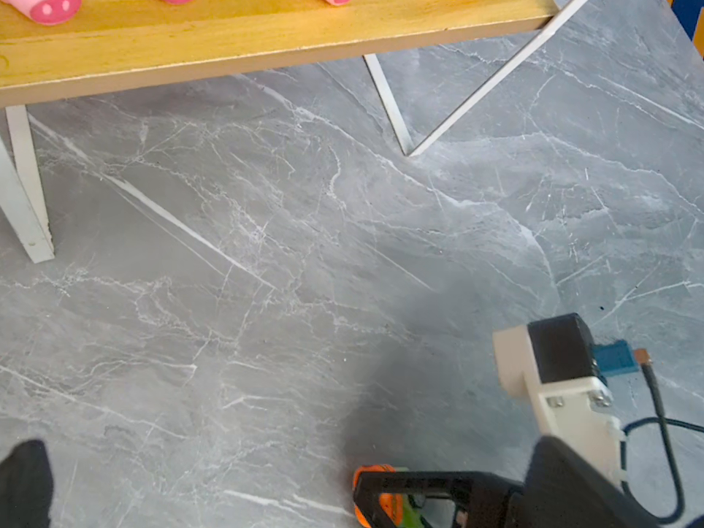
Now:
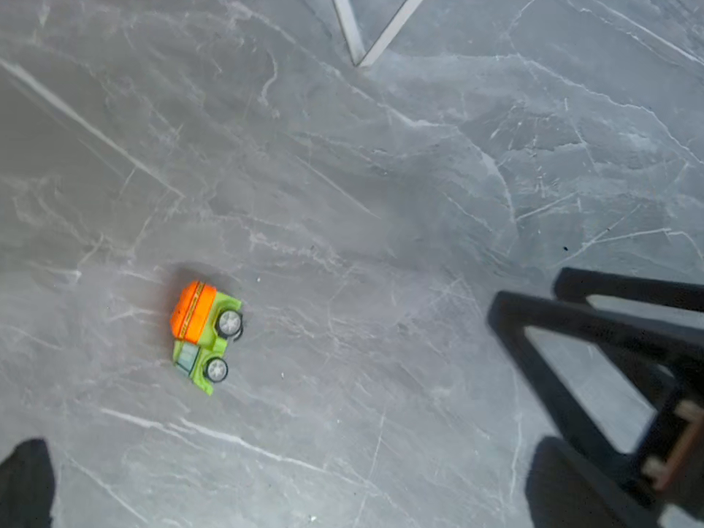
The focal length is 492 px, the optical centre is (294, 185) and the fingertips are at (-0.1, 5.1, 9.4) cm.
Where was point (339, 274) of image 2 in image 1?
[412, 348]
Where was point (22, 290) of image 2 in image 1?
[149, 386]
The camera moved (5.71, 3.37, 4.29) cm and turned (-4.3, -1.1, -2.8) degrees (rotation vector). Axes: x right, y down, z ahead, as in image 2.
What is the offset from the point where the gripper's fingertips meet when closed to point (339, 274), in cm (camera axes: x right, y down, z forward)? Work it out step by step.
Match in image 1: (412, 348)
Lens distortion: small
Without the rotation = (412, 348) rotated by (4.3, 1.1, 2.8) degrees = (412, 314)
Disparity in x = 412 - 339 = 73 px
Pixels from centre = 412 - 294 = 118 px
Depth = (focal length × move right - pixels from centre × move ahead) / disparity = (492 × 5.71 - 118 × 4.29) / 73 = (2809.32 - 506.22) / 73 = 2303.1 / 73 = 31.5 cm
Right of the camera ≈ 2.9 cm
Down from the camera ≈ 5.3 cm
Offset = (right, down, depth) - fingertips = (2.9, 5.3, 31.5) - (-0.1, 5.1, 9.4) = (3.0, 0.2, 22.1) cm
Between the fingers? no
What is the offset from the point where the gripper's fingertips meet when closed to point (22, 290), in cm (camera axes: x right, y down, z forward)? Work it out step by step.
Match in image 1: (149, 386)
Lens distortion: small
Without the rotation = (149, 386) rotated by (4.3, 1.1, 2.8) degrees = (154, 336)
Disparity in x = 154 - 22 = 132 px
Pixels from centre = 154 - 294 = -140 px
Depth = (focal length × move right - pixels from centre × move ahead) / disparity = (492 × 5.71 - (-140) × 4.29) / 132 = (2809.32 - (-600.6)) / 132 = 3409.92 / 132 = 25.8 cm
Right of the camera ≈ -14.2 cm
Down from the camera ≈ 5.1 cm
Offset = (right, down, depth) - fingertips = (-14.2, 5.1, 25.8) - (-0.1, 5.1, 9.4) = (-14.1, 0.0, 16.4) cm
Between the fingers? no
